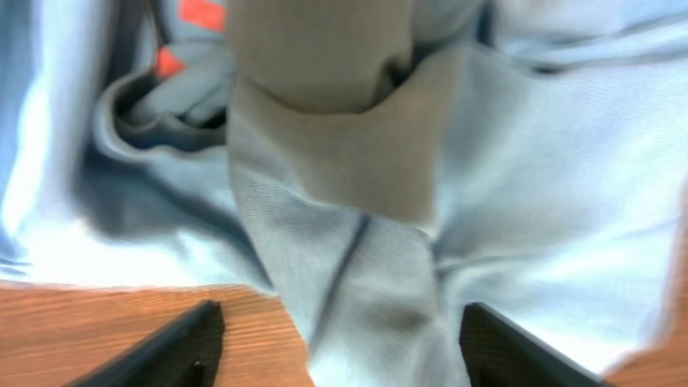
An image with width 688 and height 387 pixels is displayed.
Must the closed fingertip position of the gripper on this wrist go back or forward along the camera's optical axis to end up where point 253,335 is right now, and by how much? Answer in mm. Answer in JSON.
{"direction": "forward", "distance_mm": 92}

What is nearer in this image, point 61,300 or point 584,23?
point 584,23

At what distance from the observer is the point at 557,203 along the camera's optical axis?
0.364 feet

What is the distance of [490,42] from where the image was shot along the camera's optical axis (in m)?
0.10

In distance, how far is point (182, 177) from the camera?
108 mm

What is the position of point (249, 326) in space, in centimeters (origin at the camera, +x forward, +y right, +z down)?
(18.4, -4.8, 7.1)

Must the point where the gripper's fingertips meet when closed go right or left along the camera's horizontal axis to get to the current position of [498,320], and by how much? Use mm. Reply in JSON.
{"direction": "right", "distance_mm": 35}

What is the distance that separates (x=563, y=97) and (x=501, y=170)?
2.7cm

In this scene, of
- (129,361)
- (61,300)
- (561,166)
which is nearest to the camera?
(129,361)

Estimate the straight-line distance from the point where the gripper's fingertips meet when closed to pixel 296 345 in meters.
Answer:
0.11

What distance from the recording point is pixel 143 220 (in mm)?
108

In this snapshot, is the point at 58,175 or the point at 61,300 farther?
the point at 61,300

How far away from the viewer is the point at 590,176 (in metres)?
0.11

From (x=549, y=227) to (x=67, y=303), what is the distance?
228 millimetres

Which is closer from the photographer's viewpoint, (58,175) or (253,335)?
(58,175)

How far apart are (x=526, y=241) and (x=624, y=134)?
43 mm

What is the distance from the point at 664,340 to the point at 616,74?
160 millimetres

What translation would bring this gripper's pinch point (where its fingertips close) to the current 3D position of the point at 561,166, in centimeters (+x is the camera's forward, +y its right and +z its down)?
(1.3, 6.9, -4.3)

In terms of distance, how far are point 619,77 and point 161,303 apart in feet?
0.69

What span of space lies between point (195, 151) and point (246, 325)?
114 millimetres

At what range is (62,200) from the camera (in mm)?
99

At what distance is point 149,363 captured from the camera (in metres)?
0.06

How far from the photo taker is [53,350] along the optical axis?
198 mm

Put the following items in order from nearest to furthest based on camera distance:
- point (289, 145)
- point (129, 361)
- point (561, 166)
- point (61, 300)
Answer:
1. point (129, 361)
2. point (289, 145)
3. point (561, 166)
4. point (61, 300)

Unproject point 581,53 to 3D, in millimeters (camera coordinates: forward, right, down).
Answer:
(101, 70, -40)

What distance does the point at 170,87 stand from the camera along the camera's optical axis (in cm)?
10.1

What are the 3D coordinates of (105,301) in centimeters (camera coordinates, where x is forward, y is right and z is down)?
(18.0, -12.2, 5.7)
